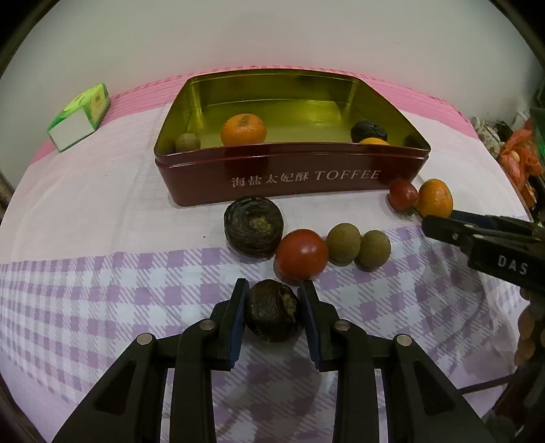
[request] Okay, point (418, 320) versus point (275, 410): which one's closer to the camera? Answer in a sentence.
[reply] From the camera's viewpoint, the closer of point (418, 320) and point (275, 410) is point (275, 410).
[request] What distance separates point (332, 186) from the camera? Answer in a sentence.
[reply] Point (332, 186) sits 163 mm from the camera.
[request] How far away does point (315, 85) sit from the point where this was shot? Answer in a sentence.
[reply] Point (315, 85) lies at roughly 233 mm from the camera.
[request] how far point (315, 85) from point (418, 320)
Answer in a sentence.
[reply] The distance from point (315, 85) to point (418, 320) is 292 mm.
[request] Point (324, 356) is how far from the camera? Answer in a sentence.
[reply] The camera is separated from point (324, 356) by 65 mm.
[request] Looking at this photo, what's the depth of point (260, 63)? Answer in a sentence.
[reply] The z-distance from the camera to point (260, 63) is 333 mm.
[request] Distance between point (275, 410) and point (342, 213) please
Answer in a sentence.
[reply] The direct distance between point (275, 410) and point (342, 213) works out to 146 mm.
